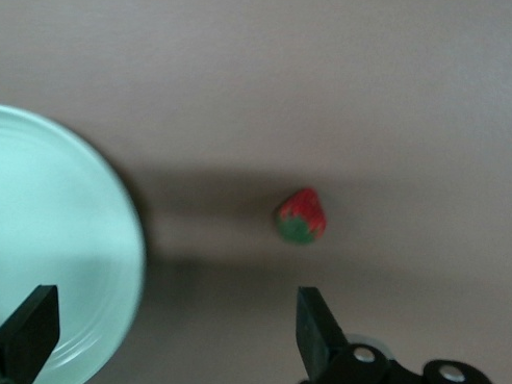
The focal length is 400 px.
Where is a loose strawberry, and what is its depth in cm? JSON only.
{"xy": [300, 216], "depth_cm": 24.4}
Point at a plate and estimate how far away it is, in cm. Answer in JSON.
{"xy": [4, 201], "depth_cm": 25.8}
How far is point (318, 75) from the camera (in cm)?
26.4
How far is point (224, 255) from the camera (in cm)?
27.2
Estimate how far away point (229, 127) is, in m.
0.264
